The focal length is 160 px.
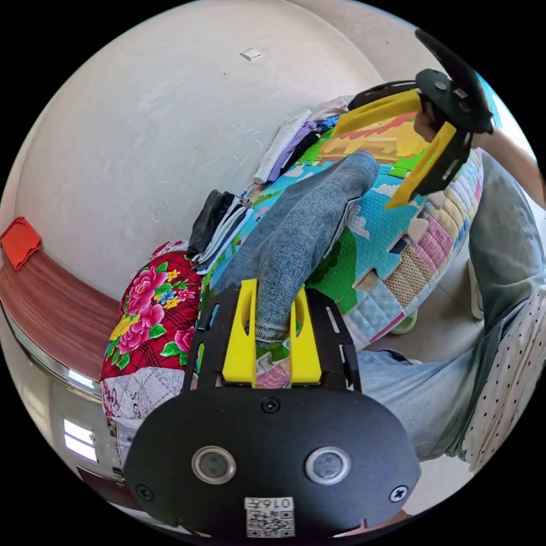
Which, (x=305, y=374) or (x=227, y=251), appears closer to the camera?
(x=305, y=374)

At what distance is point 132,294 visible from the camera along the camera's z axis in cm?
73.4

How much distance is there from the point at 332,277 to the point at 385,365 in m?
0.26

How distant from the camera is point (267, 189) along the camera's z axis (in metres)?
0.77

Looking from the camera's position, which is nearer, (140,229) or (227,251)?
(227,251)

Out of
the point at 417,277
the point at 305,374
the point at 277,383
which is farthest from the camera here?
the point at 277,383

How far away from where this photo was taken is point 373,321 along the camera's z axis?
0.25m

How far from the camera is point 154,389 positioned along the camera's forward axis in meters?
0.32

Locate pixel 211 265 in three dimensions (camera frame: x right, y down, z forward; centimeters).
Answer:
(-32.4, -7.0, 77.9)

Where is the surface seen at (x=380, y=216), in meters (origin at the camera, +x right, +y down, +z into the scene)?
(0.198, -0.118, 0.251)

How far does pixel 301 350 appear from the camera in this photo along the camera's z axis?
71mm

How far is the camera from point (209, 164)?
0.85 metres

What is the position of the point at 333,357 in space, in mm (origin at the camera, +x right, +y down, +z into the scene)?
(27, 37, 67)

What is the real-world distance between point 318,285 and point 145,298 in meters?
0.85

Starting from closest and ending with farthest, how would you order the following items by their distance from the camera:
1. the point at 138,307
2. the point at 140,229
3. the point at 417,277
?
the point at 417,277 < the point at 138,307 < the point at 140,229

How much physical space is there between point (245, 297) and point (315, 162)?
2.242 feet

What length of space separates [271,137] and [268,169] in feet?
1.50

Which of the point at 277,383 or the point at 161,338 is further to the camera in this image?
the point at 161,338

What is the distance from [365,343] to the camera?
26.5 centimetres

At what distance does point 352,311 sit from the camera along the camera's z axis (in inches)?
10.22

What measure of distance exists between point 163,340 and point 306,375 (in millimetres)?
571

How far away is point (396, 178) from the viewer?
239 millimetres

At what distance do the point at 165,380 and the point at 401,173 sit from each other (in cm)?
79.1
